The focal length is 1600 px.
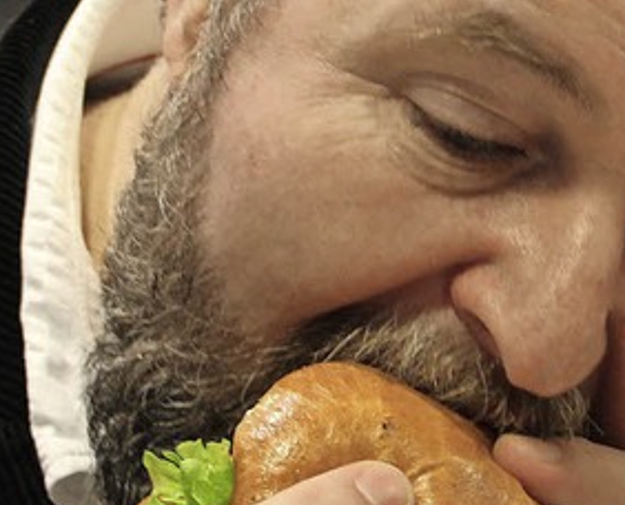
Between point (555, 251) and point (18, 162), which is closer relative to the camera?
point (555, 251)

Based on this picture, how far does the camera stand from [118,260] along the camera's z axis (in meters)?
1.46

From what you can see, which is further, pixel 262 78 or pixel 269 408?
pixel 262 78

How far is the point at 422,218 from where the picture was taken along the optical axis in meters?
1.20

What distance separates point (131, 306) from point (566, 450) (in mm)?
439

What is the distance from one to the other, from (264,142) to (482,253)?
210mm

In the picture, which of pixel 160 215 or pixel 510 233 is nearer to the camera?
pixel 510 233

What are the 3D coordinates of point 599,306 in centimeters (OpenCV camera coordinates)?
(21, 4, 115)

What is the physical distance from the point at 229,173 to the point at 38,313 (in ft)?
1.07

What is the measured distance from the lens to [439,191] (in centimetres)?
120

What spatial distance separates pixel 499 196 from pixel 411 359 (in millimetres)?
143

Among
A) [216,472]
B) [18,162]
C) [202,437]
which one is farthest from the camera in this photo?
[18,162]

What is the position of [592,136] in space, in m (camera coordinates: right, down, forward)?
(0.21, -0.09, 1.17)

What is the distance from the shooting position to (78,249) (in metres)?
1.57

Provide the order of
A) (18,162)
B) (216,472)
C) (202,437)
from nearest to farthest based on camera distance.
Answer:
1. (216,472)
2. (202,437)
3. (18,162)

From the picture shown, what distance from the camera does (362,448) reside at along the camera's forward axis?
1.07 meters

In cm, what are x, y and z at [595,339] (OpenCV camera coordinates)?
(20, 6, 115)

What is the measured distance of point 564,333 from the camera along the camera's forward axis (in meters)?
1.13

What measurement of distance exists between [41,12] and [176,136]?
1.69 feet

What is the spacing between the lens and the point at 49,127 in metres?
1.65

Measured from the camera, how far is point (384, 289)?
1209 millimetres

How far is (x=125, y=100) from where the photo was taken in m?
1.83

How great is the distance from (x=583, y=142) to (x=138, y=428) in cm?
44
